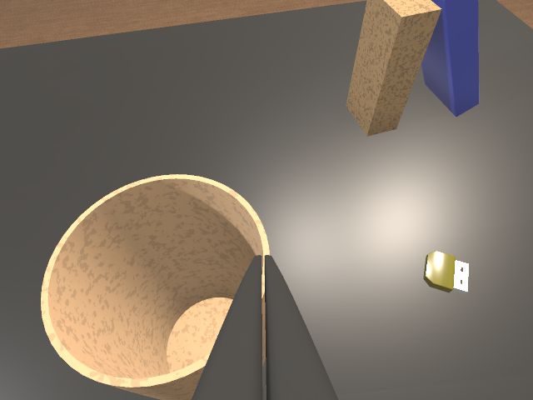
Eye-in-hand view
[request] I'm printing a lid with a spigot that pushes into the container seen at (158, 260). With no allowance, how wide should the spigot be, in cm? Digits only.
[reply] 8.5
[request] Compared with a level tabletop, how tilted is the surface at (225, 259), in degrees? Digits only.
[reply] 88
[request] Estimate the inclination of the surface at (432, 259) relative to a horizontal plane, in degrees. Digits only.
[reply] 11
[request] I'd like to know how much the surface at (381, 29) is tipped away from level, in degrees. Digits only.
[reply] 90
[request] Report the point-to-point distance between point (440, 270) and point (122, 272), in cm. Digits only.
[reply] 24.7
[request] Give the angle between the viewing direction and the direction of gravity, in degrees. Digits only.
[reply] 35
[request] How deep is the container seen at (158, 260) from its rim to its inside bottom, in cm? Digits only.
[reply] 14.9
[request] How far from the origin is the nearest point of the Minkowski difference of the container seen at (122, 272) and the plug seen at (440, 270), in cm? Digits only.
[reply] 14.1
